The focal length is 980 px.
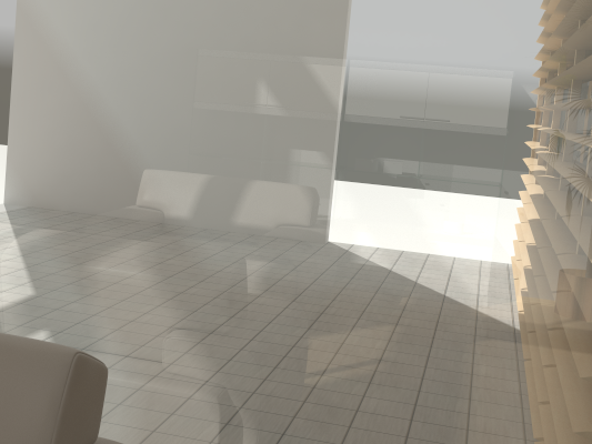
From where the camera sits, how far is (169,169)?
2.84 metres

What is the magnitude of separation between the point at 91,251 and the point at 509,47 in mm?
1315

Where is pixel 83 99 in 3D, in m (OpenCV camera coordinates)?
(-0.63, -0.36, 2.86)

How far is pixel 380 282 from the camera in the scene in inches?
108

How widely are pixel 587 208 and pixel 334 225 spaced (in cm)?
65

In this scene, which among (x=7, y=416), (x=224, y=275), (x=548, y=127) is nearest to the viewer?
(x=7, y=416)

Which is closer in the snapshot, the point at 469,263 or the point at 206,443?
the point at 469,263

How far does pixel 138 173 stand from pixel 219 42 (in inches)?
17.7

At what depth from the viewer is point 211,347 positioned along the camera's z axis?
287cm

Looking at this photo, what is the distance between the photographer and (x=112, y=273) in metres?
2.90

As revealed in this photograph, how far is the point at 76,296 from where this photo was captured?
293 centimetres

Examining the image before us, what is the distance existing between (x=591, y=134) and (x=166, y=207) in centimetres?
117

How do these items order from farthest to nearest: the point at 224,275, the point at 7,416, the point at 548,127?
the point at 224,275, the point at 548,127, the point at 7,416

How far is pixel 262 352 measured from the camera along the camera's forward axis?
2839 mm

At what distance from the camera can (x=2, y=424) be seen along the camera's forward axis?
2.05 metres

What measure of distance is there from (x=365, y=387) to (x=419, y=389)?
14 centimetres

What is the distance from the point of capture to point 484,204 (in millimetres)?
2679

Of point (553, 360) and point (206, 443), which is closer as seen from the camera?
point (553, 360)

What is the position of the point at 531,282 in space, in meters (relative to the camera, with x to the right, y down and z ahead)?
(0.61, 0.16, 2.68)

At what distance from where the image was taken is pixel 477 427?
2745mm

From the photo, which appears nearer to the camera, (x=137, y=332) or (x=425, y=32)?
(x=425, y=32)

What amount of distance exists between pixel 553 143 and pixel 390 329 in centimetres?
66

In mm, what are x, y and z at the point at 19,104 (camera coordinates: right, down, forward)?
(-835, -354, 2905)
